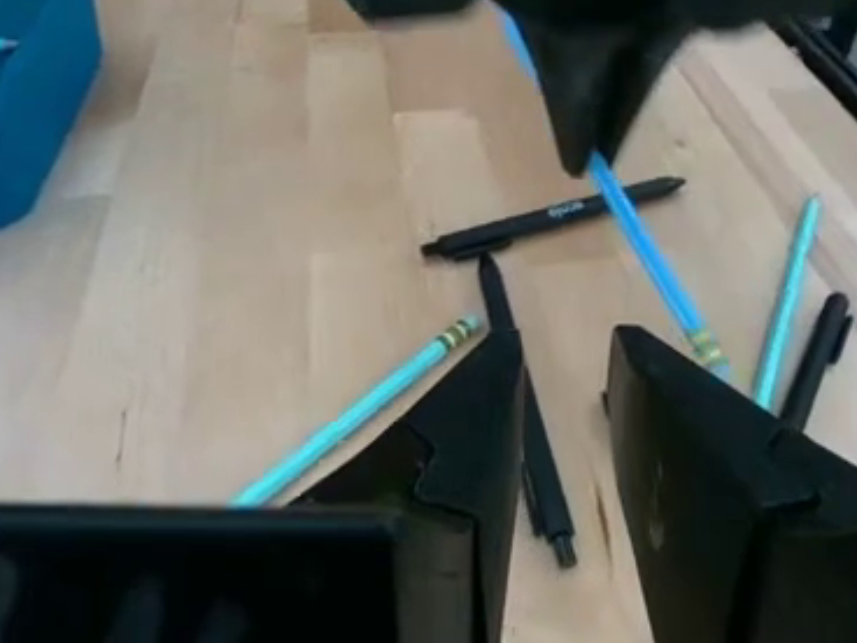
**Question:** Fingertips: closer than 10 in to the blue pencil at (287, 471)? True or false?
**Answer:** True

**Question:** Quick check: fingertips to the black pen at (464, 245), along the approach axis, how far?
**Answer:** That'd be 228 mm.

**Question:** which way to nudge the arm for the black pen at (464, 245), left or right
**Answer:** Easy: left.

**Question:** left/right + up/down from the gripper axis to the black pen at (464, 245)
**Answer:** Move the gripper 24 mm to the left and 68 mm down.

